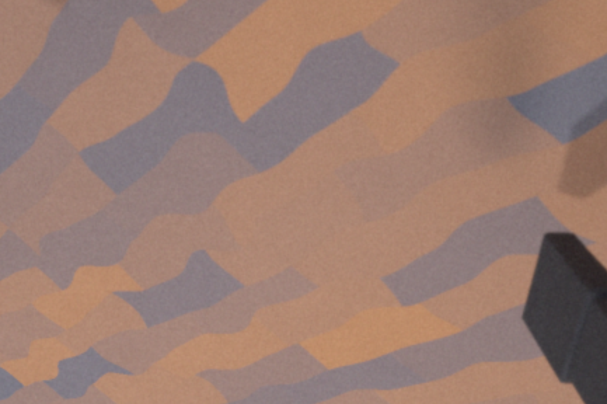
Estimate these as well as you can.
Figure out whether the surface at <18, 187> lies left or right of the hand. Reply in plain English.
Horizontally, the surface at <18, 187> is offset from the gripper to the left.

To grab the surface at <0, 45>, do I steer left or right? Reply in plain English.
To line up with the surface at <0, 45>, the gripper must shift left.

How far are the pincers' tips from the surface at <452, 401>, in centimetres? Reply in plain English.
The Euclidean distance from the gripper fingertips to the surface at <452, 401> is 9.7 centimetres.

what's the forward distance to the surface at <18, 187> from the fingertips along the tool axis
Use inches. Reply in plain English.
The approach depth from the fingertips to the surface at <18, 187> is about 2.2 inches.

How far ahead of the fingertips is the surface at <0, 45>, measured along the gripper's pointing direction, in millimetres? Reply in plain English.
Along the gripper's pointing direction, the surface at <0, 45> lies ahead of the fingertips by 45 millimetres.

